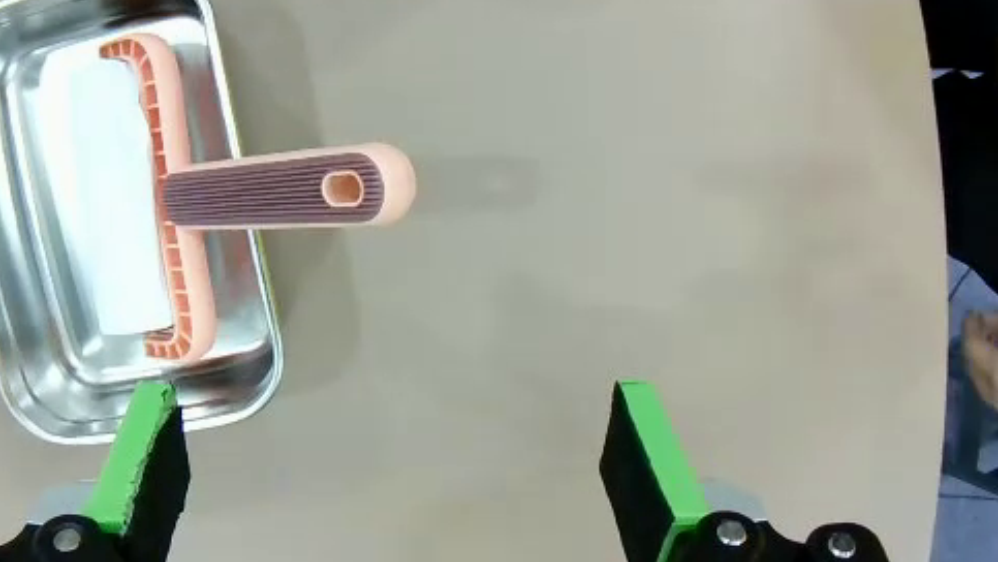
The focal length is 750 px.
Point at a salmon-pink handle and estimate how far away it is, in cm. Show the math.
Position in the image: (151, 58)
Edges: (135, 34), (186, 362)
Size in pixels = √((186 − 135)² + (362 − 34)²) = 332 px
Real size ≈ 13.2 cm
Distance from the camera = focal length × real size / size in pixels = 750 × 13.2 / 332 = 29.8 cm
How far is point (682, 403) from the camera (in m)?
0.35
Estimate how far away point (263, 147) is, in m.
0.33
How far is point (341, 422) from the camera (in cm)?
34.4
